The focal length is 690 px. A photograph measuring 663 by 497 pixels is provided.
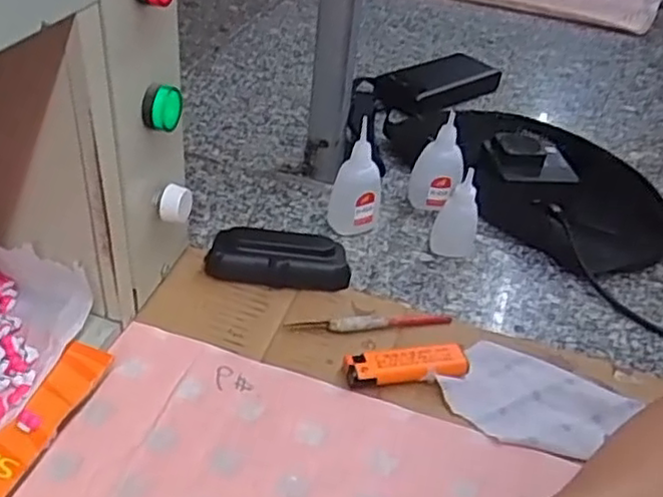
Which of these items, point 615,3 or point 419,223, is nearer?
point 419,223

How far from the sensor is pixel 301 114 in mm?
748

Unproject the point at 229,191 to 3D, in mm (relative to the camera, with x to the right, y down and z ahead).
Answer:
(-92, -51, 613)

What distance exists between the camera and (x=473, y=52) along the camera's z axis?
3.000ft

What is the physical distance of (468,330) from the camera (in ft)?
1.628

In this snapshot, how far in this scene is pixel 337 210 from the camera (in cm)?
56.9

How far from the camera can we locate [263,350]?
459 millimetres

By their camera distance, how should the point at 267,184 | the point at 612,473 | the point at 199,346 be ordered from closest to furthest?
the point at 612,473
the point at 199,346
the point at 267,184

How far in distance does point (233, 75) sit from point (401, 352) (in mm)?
469

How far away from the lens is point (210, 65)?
0.815 meters

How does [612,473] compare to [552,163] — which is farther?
[552,163]

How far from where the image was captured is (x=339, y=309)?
1.631 feet

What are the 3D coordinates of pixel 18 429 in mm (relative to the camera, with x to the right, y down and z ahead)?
(-172, 99, 364)

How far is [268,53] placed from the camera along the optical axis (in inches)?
33.71

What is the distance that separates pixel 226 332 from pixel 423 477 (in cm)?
16.3

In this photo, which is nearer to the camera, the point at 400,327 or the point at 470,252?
the point at 400,327

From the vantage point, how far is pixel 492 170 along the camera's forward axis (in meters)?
0.626

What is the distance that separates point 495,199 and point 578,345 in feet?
0.546

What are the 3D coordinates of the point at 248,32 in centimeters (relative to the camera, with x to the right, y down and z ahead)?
(-11.0, -28.4, 90.3)

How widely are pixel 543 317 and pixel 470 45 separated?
1.694 feet

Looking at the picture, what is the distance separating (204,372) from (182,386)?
0.058 ft

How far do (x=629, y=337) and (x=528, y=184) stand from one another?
16.9 centimetres

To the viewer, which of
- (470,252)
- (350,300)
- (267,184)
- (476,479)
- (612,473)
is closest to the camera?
(612,473)
